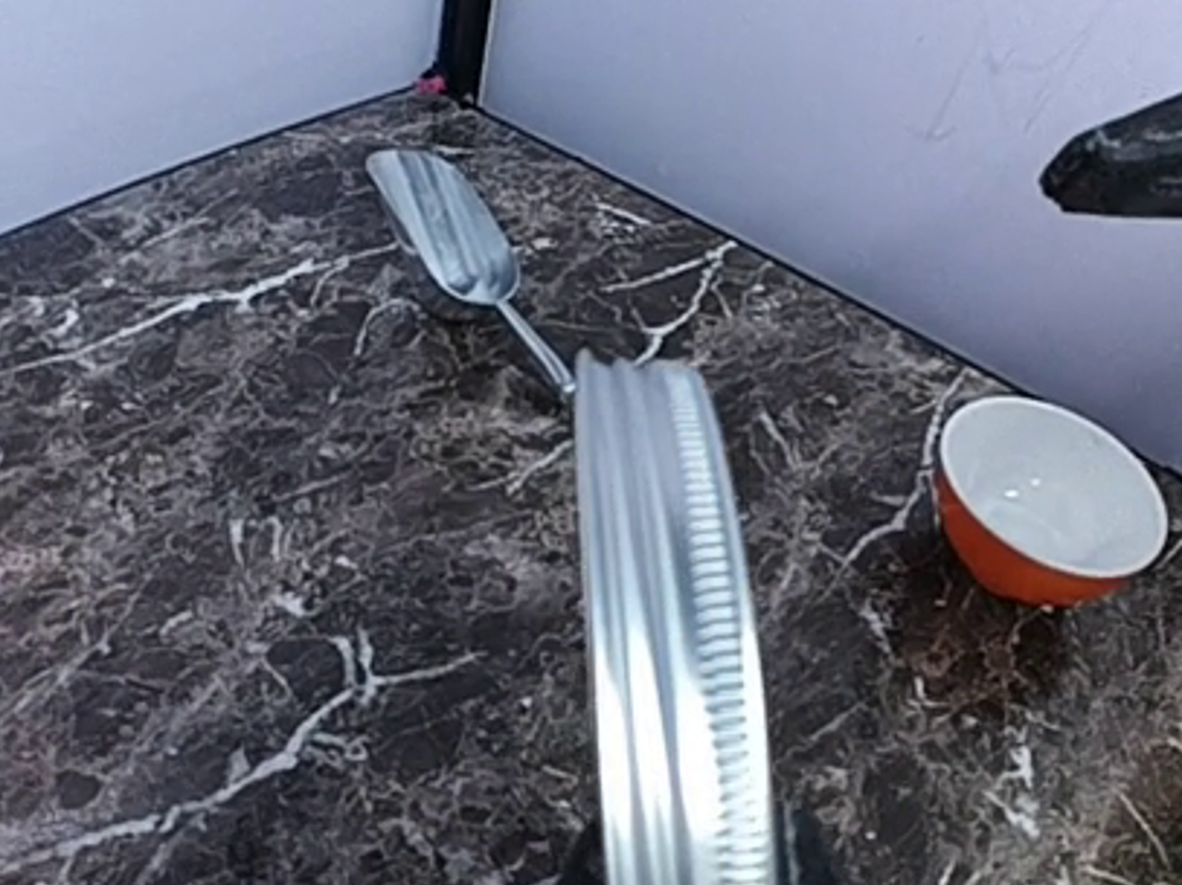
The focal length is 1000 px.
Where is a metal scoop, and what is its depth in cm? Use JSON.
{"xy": [434, 207], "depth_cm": 51.9}
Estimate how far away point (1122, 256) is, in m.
0.589
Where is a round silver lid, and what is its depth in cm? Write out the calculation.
Position in the image: (675, 657)
Edge pixels: (594, 687), (759, 674)
Size in the image = sqrt((759 - 594)**2 + (687 - 674)**2) = 166 px
Physical size ~ 1.2 cm
Depth = focal length * physical size / size in the image = 1000 * 1.2 / 166 = 7.2 cm
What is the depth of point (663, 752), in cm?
6.7
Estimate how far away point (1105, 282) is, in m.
0.601
